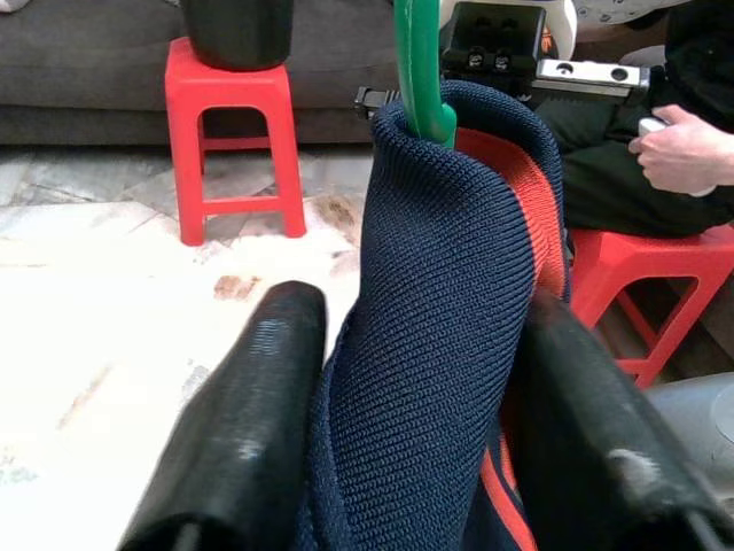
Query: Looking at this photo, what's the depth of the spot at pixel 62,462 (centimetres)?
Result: Approximately 79.9 centimetres
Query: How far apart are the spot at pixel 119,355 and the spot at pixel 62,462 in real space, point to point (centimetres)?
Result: Approximately 22.0 centimetres
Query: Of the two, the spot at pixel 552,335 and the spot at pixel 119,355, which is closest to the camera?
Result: The spot at pixel 552,335
